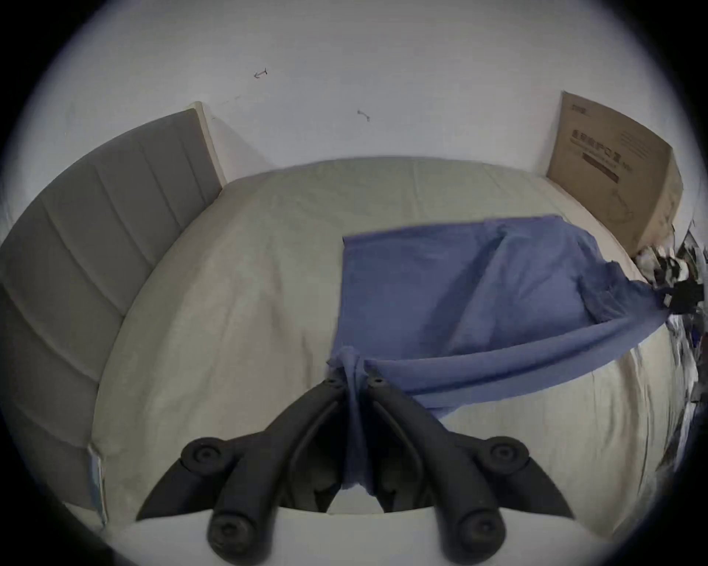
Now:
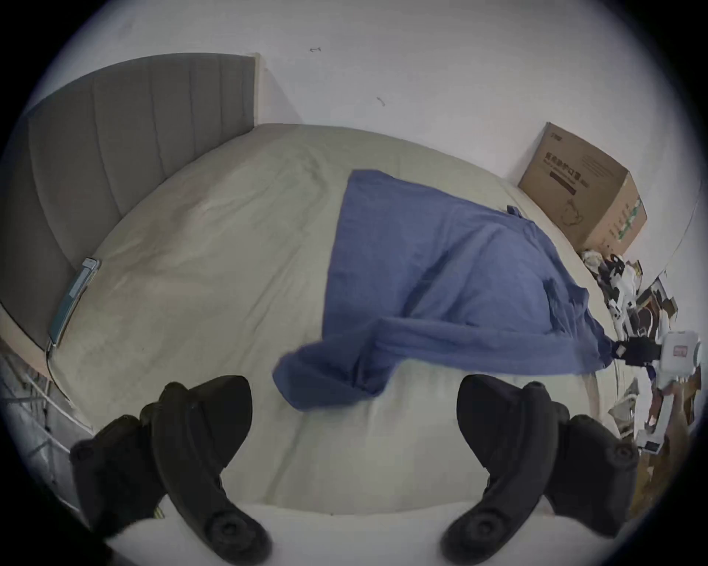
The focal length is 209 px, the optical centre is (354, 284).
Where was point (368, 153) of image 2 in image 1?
[360, 210]
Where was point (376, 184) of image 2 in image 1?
[379, 306]
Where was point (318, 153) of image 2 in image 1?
[284, 237]
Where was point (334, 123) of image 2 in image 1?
[313, 158]
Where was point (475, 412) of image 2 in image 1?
on the gripper
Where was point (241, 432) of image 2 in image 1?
on the gripper
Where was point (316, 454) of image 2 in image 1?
out of view
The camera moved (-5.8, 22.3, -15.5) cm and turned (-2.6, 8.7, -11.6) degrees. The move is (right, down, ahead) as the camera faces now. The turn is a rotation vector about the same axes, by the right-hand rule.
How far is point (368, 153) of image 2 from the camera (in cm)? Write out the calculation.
Match in image 1: (360, 210)
Lens distortion: too large to triangulate
Depth by eye: about 54.1 cm
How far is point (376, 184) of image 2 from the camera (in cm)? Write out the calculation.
Match in image 1: (379, 306)
Lens distortion: too large to triangulate
Depth by eye: about 39.9 cm
